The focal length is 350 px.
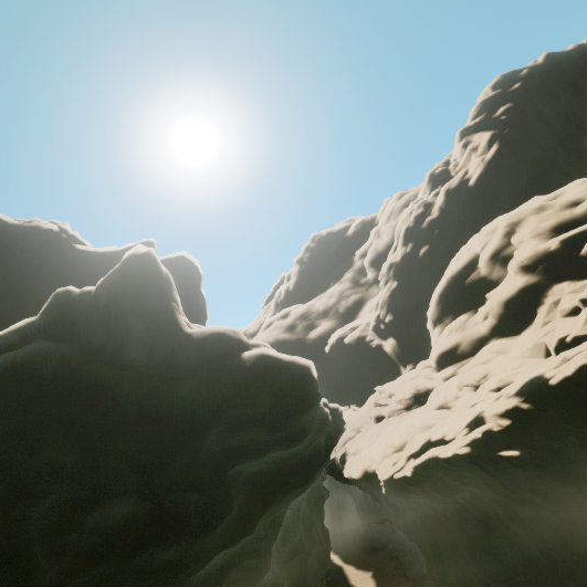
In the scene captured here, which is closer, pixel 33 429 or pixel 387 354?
pixel 33 429

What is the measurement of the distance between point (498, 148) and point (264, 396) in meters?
46.5

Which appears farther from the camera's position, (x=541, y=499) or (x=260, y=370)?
(x=541, y=499)

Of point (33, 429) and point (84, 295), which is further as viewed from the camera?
point (84, 295)

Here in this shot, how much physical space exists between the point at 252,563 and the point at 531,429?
10919mm

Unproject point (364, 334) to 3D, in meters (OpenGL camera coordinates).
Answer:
(11.30, -6.71, -56.73)

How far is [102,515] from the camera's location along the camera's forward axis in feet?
22.2

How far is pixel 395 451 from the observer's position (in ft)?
73.0

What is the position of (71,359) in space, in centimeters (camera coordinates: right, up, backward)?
(-543, -164, -853)

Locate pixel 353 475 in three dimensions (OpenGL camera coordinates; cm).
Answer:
(412, -1271, -2426)

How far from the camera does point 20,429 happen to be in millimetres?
7409

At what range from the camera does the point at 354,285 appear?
260 feet

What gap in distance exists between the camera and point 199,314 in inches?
1884

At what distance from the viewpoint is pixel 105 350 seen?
9.13 m

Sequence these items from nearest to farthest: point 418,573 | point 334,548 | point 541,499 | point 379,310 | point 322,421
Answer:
point 322,421 → point 541,499 → point 418,573 → point 334,548 → point 379,310

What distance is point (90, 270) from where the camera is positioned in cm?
4015

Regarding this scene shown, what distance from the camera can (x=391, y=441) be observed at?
22754mm

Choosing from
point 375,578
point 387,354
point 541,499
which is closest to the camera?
point 541,499

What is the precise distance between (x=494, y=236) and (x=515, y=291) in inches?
226

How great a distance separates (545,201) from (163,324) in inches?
1125

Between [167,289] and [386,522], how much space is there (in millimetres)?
40951

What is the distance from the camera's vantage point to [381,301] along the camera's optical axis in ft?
182

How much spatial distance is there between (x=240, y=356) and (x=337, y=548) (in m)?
41.0
